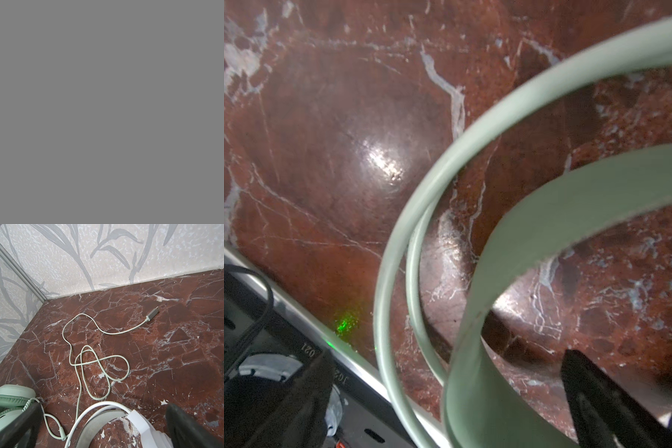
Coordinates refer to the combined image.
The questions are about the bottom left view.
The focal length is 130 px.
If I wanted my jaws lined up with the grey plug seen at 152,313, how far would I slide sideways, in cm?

15.6 right

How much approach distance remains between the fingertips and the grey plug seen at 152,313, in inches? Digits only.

11.9

